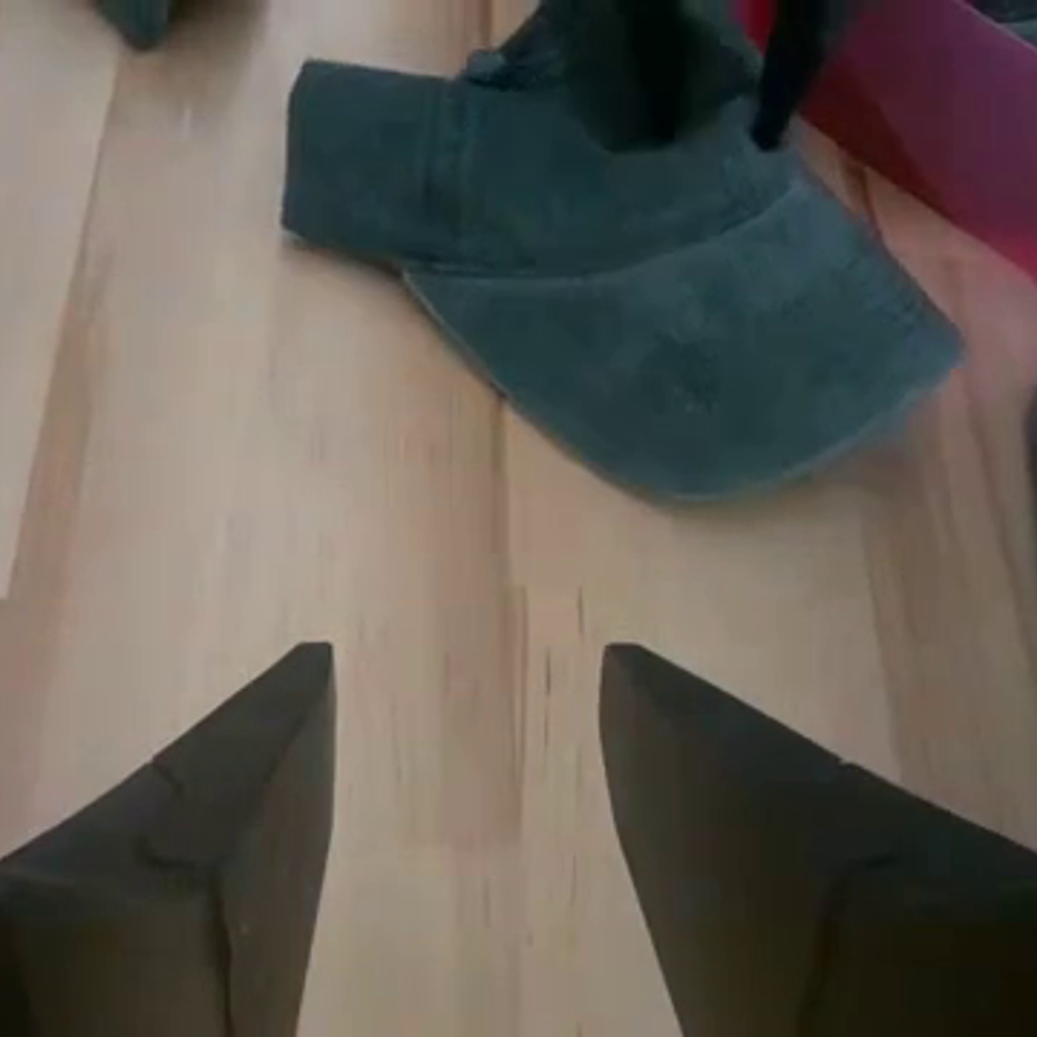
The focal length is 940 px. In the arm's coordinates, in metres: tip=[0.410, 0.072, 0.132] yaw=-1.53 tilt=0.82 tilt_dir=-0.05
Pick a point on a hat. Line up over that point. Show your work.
Hat: at (701, 332)
Where the gripper would land: (374, 843)
Gap right in the image ≈ 0.091 m
Gap up in the image ≈ 0.140 m
Image right, in the arm's axes = (cos(yaw), sin(yaw)) = (cos(-1.53), sin(-1.53)) = (0.041, -0.999)
Image up, in the arm's axes = (-sin(yaw), cos(yaw)) = (0.999, 0.041)
Move = gap right × image right + gap up × image up = 0.091 × (0.041, -0.999) + 0.140 × (0.999, 0.041) = (0.144, -0.085) m
New position = tip + move = (0.410, 0.072) + (0.144, -0.085) = (0.554, -0.013) m
Distance to move = √(0.144² + (-0.085)²) = 0.167 m
Lined up already (within 0.02 m)? 0.167 ≥ 0.02, so no
